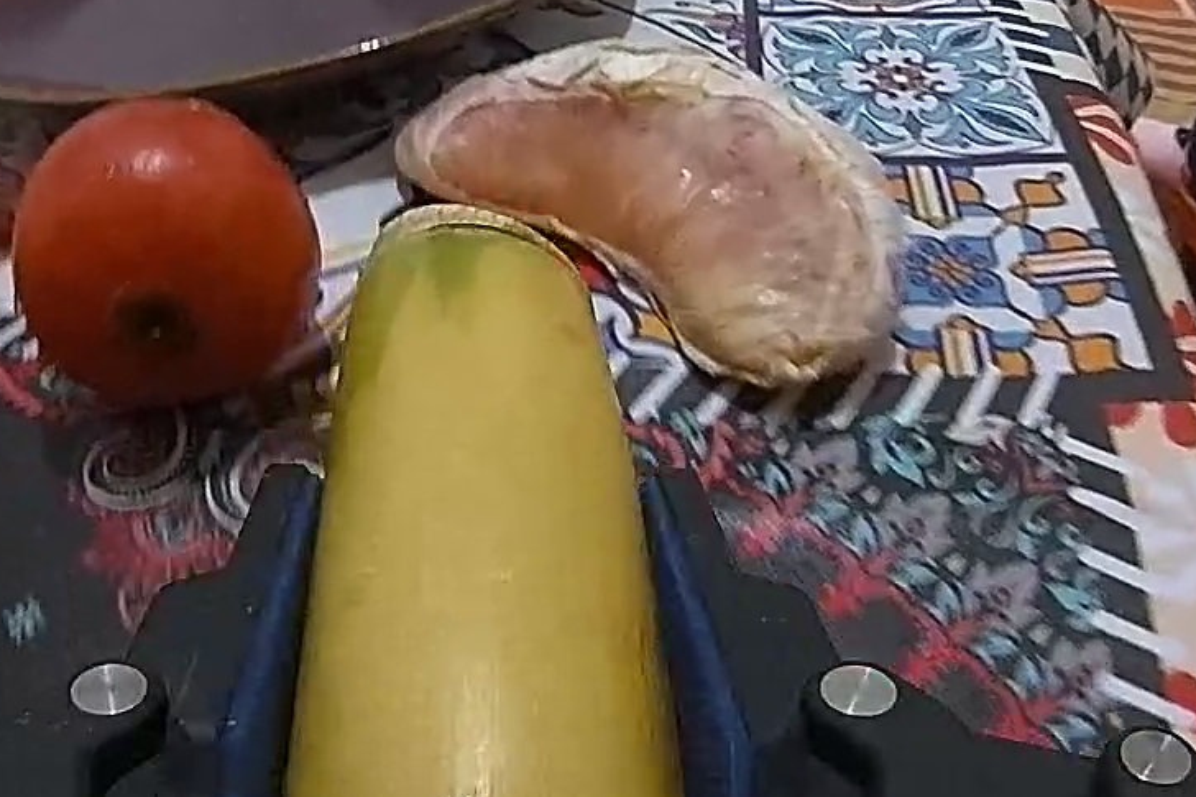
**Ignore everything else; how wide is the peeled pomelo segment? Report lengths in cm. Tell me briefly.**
Measured across, the peeled pomelo segment comes to 4.2 cm.

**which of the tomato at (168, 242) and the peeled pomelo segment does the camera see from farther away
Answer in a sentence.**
In terms of distance to the camera, between the tomato at (168, 242) and the peeled pomelo segment the larger belongs to the peeled pomelo segment.

